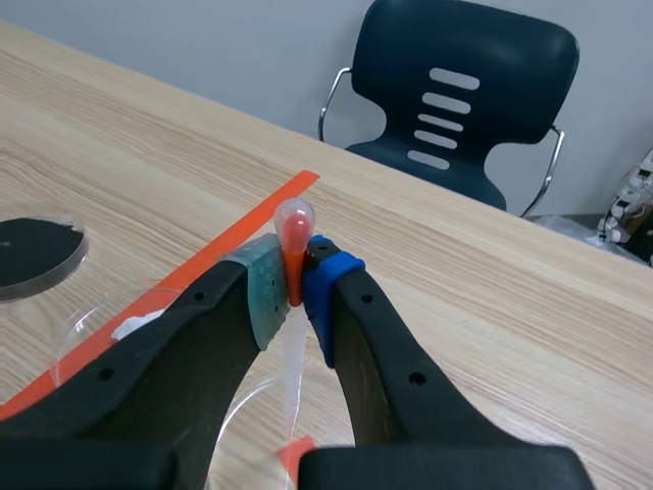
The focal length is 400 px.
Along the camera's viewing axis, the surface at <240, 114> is 477mm out.
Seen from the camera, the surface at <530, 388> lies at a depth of 253mm.
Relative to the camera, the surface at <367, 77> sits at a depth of 916mm.
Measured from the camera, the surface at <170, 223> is 323mm away.
